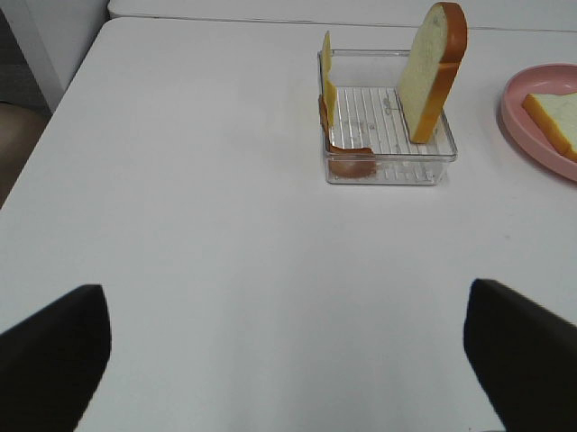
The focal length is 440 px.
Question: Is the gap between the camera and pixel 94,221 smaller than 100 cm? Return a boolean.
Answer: True

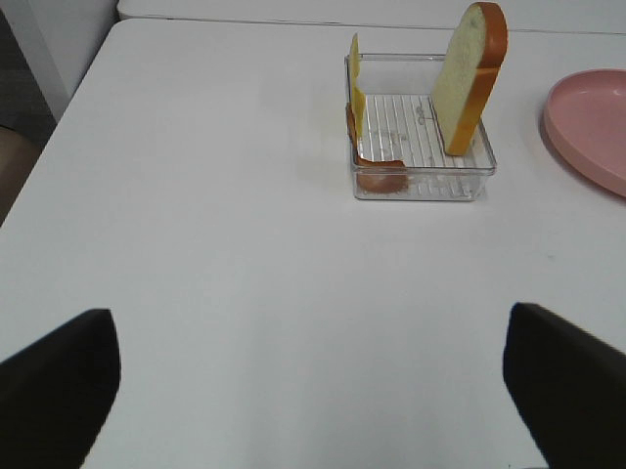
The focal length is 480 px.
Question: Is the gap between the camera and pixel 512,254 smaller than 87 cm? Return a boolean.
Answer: True

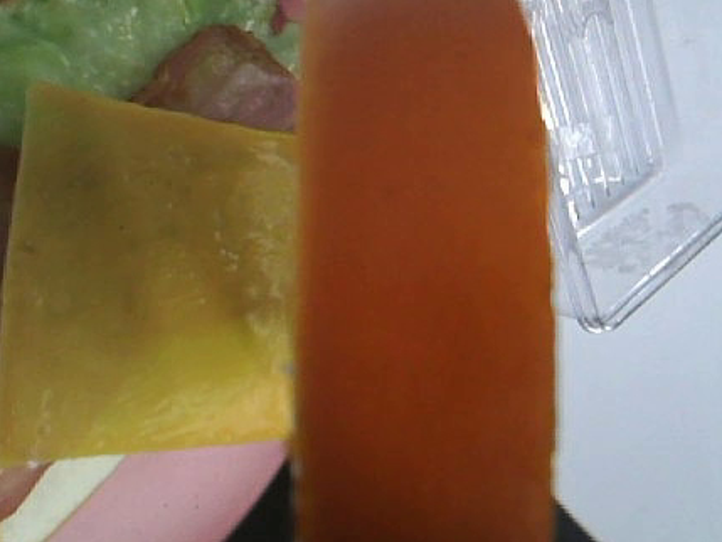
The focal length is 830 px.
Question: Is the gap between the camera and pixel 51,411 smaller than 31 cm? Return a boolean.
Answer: True

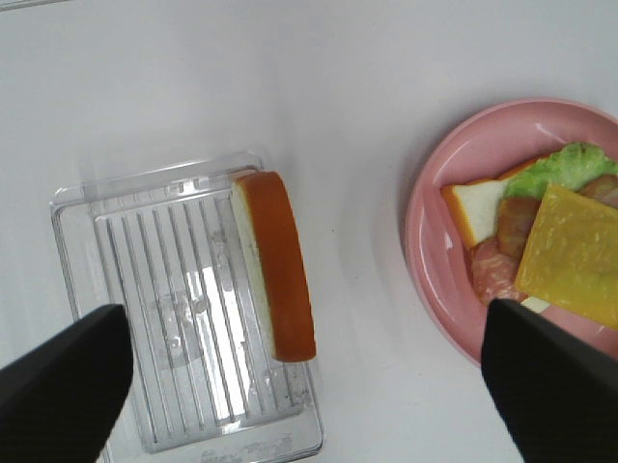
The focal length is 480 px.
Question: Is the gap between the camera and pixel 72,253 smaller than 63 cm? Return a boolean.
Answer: True

